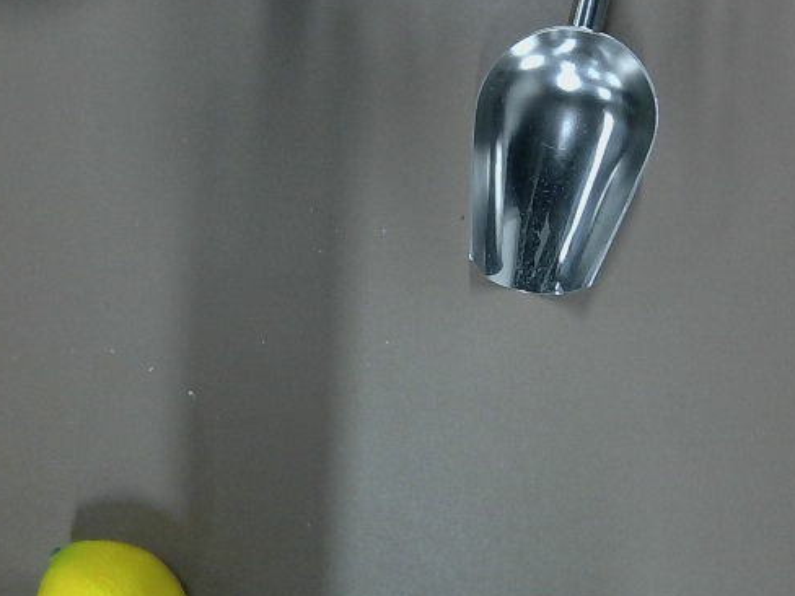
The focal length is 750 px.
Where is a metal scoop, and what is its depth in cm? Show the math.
Pixel: (566, 119)
Edges: (495, 64), (646, 74)
Size in the image = sqrt((646 - 495)^2 + (74 - 64)^2) = 151 px
Physical size: about 8.0 cm
Depth = focal length * physical size / size in the image = 750 * 8.0 / 151 = 39.7 cm
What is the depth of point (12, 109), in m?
0.432
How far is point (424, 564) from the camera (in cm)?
43.1
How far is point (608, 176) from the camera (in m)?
0.417
